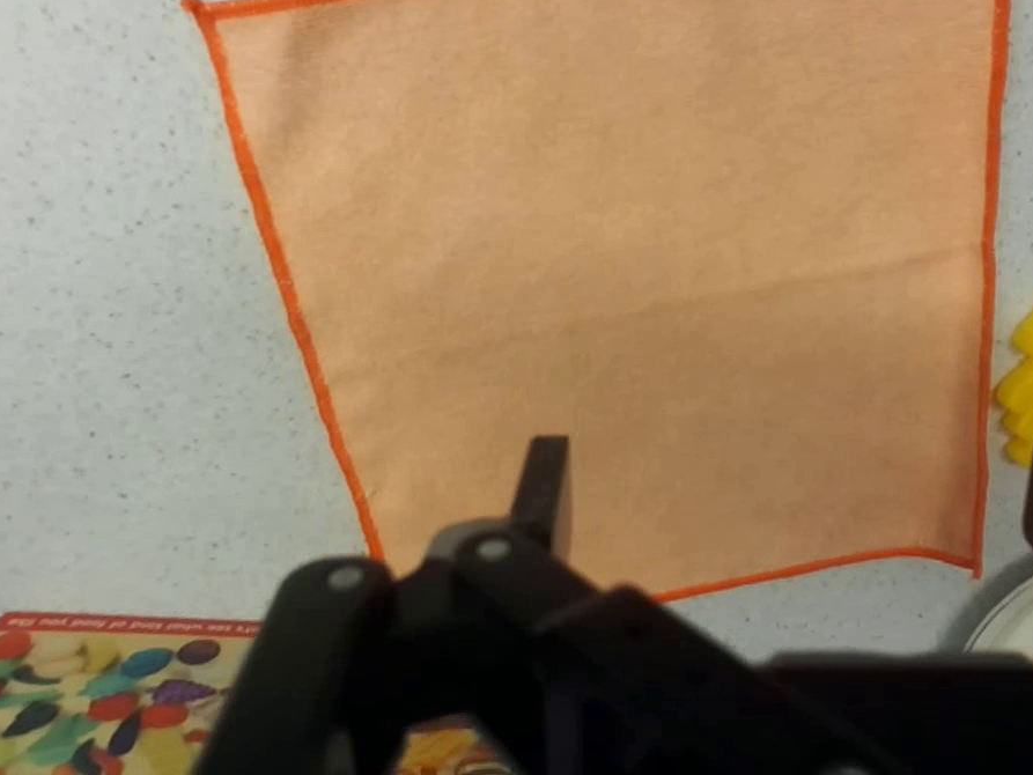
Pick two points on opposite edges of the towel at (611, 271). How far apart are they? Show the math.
Real span ≈ 28.3 cm
Edge pixels: (273, 271), (991, 271)
Span in pixels = 991 - 273 = 718 px
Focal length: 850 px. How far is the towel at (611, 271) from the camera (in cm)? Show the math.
Distance = focal length × real span / span in pixels = 850 × 28.3 / 718 = 33.5 cm
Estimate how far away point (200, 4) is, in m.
0.279
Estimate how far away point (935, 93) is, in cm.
31.8
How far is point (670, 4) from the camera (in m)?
0.296
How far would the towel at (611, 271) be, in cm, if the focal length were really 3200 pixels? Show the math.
Distance = focal length × real span / span in pixels = 3200 × 28.3 / 718 = 126.1 cm
